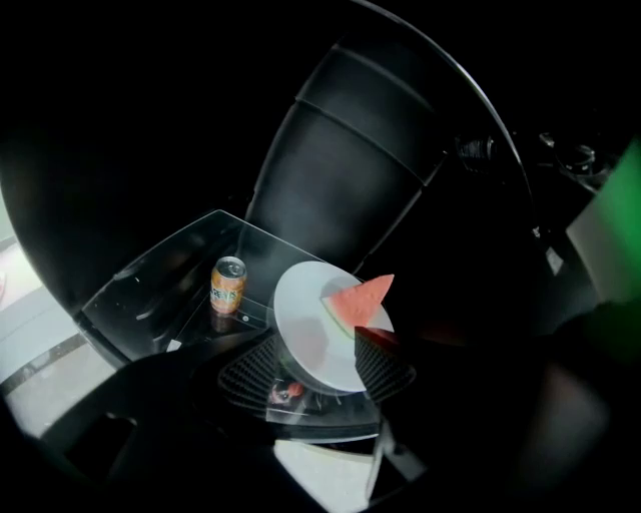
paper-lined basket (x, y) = Not visible
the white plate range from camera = 0.110 metres
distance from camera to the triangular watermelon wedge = 0.125 metres
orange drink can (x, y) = (x=228, y=286)
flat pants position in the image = Not in frame
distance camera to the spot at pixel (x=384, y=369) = 0.061 metres
